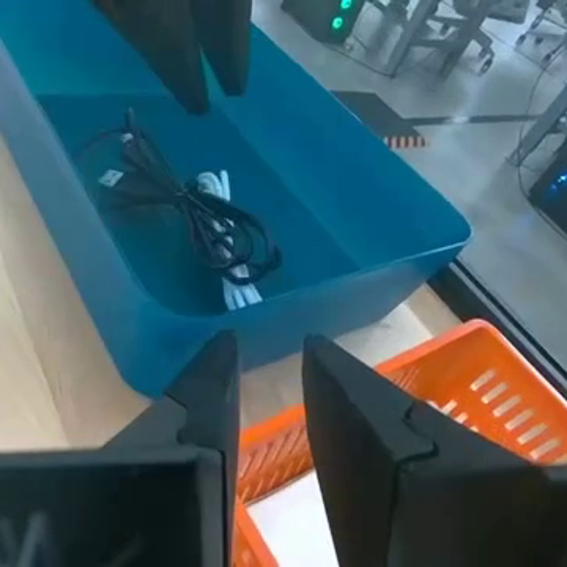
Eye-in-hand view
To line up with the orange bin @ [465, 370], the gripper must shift right.
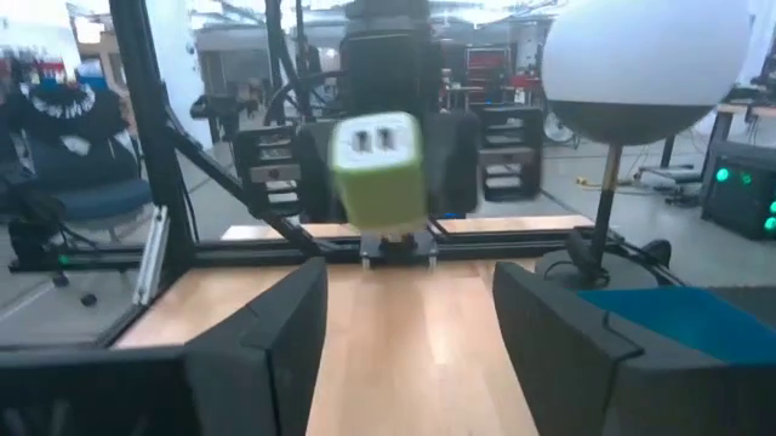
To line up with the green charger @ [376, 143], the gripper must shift left.
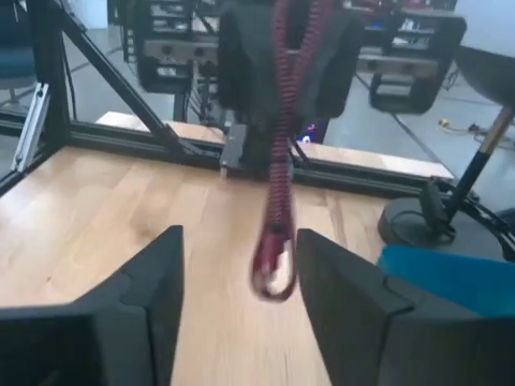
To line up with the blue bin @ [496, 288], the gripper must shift right.
